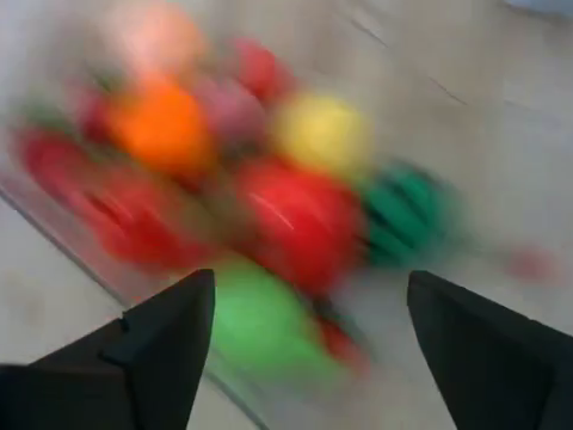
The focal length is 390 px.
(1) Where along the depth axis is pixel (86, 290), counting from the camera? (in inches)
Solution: 8.4 in
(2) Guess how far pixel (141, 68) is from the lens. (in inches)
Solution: 8.3 in
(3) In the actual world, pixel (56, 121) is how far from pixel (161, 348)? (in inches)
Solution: 9.1 in
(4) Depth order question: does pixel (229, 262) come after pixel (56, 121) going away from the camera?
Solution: No
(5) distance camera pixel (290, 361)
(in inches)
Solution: 6.7 in
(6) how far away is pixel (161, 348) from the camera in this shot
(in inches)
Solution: 2.7 in
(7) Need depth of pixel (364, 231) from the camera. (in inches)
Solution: 7.9 in
